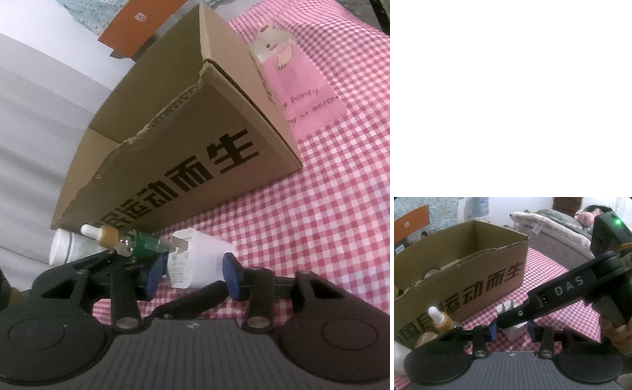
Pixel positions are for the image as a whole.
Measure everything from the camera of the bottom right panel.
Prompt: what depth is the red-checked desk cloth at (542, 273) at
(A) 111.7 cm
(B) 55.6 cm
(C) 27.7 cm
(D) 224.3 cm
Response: C

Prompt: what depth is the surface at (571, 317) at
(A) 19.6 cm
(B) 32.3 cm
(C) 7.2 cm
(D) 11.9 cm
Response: A

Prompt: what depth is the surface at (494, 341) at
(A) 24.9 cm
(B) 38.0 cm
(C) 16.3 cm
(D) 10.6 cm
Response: C

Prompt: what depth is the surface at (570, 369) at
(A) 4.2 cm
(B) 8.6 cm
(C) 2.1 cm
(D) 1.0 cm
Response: A

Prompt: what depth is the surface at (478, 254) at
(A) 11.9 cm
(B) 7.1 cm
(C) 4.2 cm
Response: A

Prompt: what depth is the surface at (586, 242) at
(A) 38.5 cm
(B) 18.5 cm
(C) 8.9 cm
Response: A

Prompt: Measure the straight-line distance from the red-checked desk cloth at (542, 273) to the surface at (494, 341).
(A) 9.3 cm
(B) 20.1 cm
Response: B

